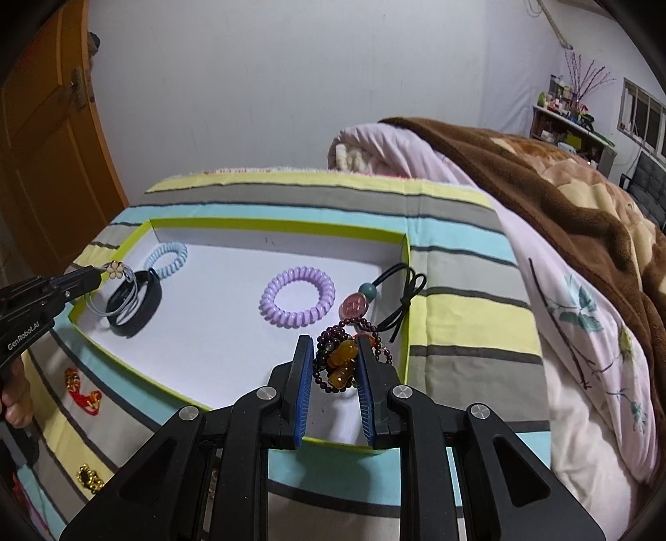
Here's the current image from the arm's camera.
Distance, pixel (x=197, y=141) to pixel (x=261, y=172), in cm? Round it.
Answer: That's roughly 97 cm.
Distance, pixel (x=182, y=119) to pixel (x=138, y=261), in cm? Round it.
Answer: That's roughly 109 cm.
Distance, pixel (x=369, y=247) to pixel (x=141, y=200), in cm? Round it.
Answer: That's roughly 43 cm.
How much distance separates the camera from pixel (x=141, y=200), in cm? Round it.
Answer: I'd say 36 cm.
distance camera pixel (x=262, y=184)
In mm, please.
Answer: Maybe 331 mm.
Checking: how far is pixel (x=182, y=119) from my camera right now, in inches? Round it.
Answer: Around 35 in.
